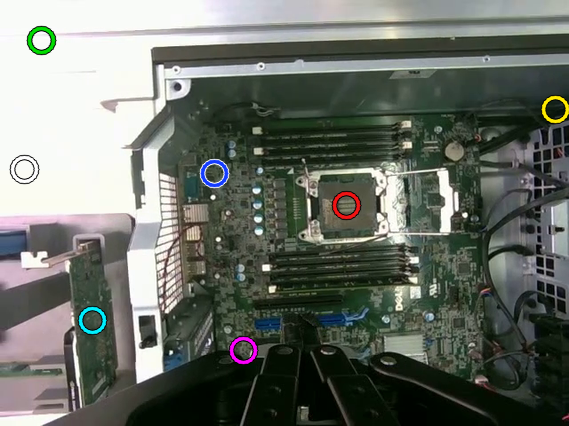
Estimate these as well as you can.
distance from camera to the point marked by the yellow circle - 35 centimetres
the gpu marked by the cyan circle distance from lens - 32 centimetres
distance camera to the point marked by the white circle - 37 centimetres
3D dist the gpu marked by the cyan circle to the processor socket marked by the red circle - 26 centimetres
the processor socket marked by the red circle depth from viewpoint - 36 centimetres
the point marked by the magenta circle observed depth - 36 centimetres
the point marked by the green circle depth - 37 centimetres
